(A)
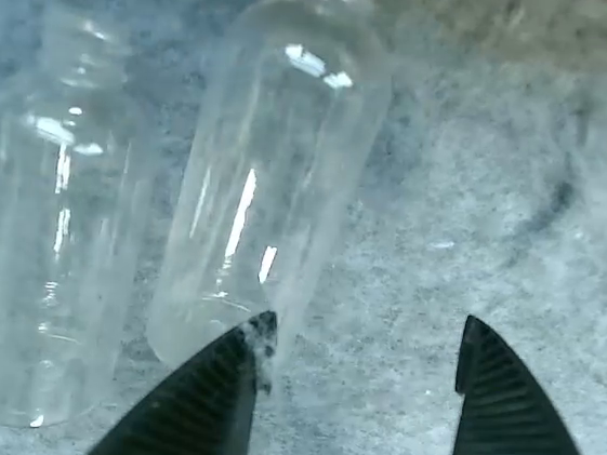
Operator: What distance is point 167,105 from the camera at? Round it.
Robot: 6 in
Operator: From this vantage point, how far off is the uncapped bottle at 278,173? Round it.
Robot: 6 in
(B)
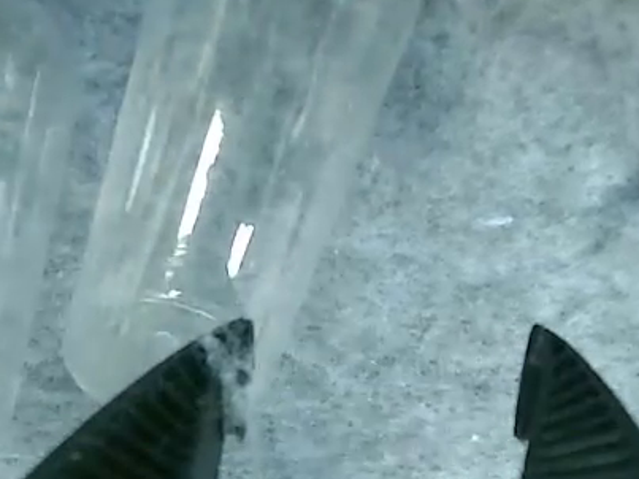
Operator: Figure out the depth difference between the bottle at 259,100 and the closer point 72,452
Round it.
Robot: 2 in
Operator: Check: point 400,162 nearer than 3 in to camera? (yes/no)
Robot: No
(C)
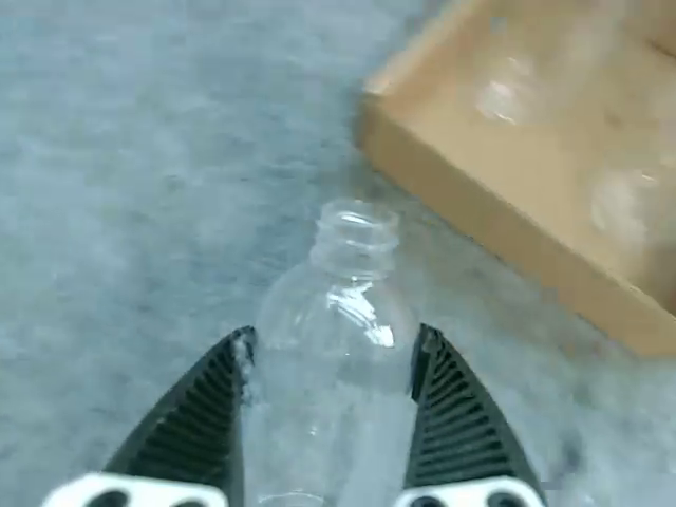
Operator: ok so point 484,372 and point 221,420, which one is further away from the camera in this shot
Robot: Point 484,372
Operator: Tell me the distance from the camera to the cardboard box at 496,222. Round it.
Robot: 7 in
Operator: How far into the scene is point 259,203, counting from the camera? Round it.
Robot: 8 in
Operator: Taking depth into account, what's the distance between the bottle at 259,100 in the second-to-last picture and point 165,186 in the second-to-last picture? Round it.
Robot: 1 in
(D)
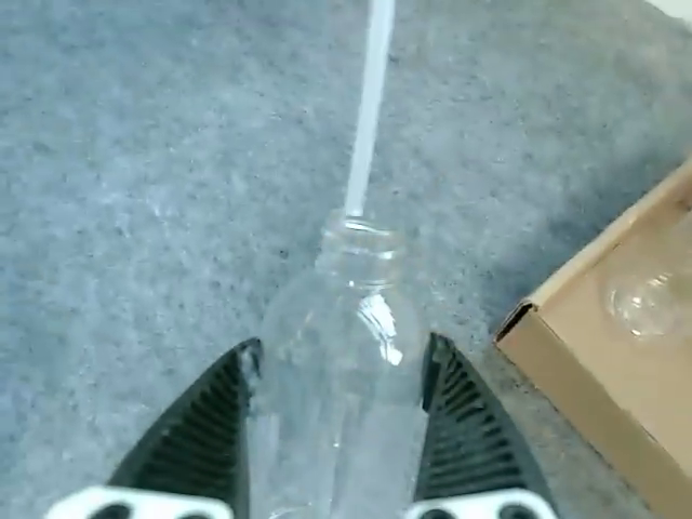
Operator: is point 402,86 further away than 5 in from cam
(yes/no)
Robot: Yes
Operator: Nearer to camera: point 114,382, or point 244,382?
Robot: Point 244,382
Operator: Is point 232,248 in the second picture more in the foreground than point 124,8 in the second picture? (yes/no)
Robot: No
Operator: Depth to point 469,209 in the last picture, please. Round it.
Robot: 10 in
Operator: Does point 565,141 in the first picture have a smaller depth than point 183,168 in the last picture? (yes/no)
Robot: Yes
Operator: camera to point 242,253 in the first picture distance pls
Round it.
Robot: 6 in
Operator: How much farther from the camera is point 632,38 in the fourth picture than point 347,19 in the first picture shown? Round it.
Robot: 8 in
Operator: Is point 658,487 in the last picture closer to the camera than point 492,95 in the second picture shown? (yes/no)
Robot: No
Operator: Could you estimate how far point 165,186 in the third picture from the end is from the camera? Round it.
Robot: 6 in
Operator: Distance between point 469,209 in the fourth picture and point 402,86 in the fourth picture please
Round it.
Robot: 4 in
